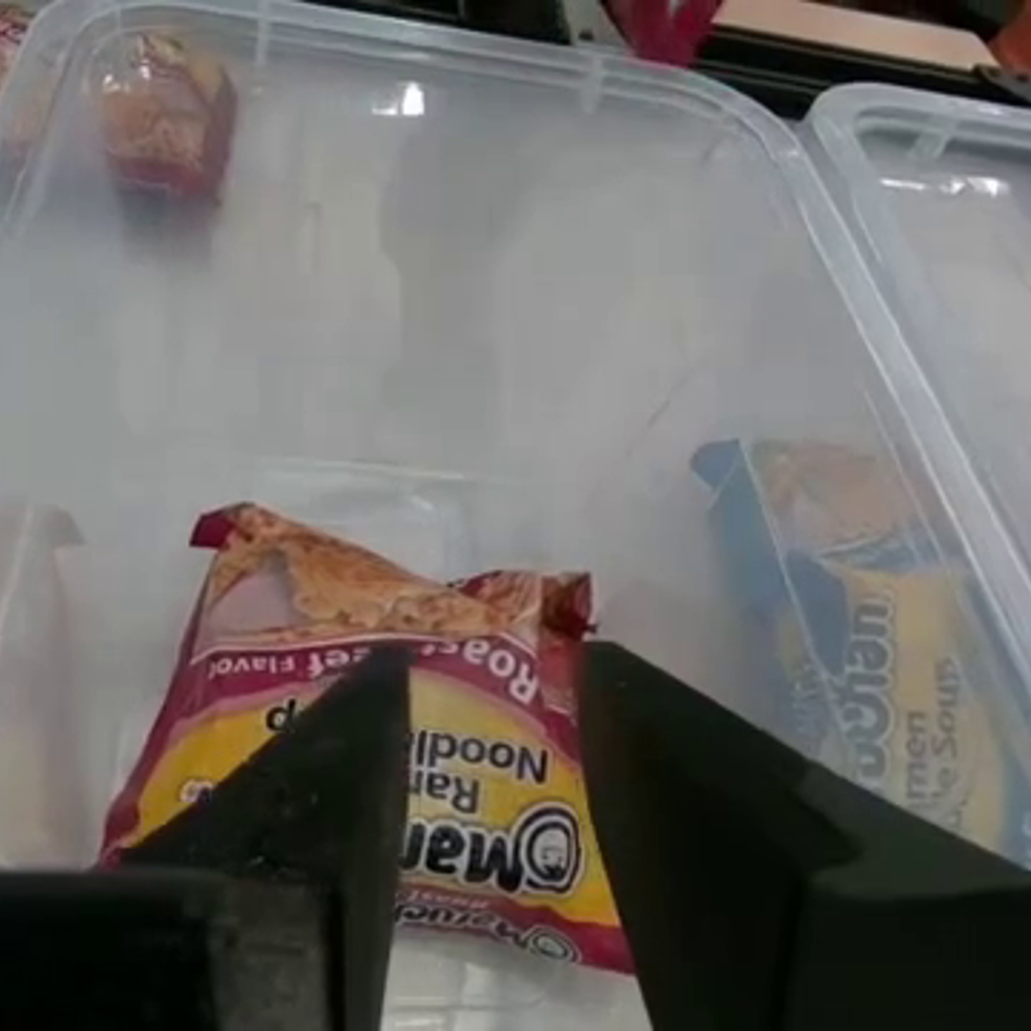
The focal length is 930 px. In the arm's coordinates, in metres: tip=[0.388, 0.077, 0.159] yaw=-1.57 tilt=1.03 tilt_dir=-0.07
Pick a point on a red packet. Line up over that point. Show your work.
Red packet: pixel (482, 740)
Spot straight below the gripper: (366, 980)
Offset right in the image ≈ 0.023 m
Offset up in the image ≈ 0.044 m
Image right, in the arm's axes = (cos(yaw), sin(yaw)) = (cos(-1.57), sin(-1.57)) = (0.001, -1.000)
Image up, in the arm's axes = (-sin(yaw), cos(yaw)) = (1.000, 0.001)
Move = offset right × image right + offset up × image up = 0.023 × (0.001, -1.000) + 0.044 × (1.000, 0.001) = (0.044, -0.023) m
Goal = tip + move = (0.388, 0.077) + (0.044, -0.023) = (0.432, 0.054) m
Length of the move = √(0.044² + (-0.023)²) = 0.050 m
Lined up before the move (within 0.02 m)? 0.050 ≥ 0.02, so no
